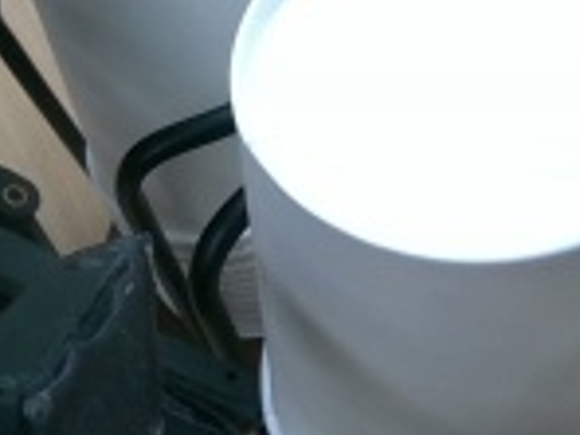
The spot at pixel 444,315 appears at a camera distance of 103 mm.
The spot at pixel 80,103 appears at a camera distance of 208 mm.
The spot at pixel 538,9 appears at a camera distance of 116 mm.
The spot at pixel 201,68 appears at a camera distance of 185 mm.
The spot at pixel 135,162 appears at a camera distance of 182 mm.
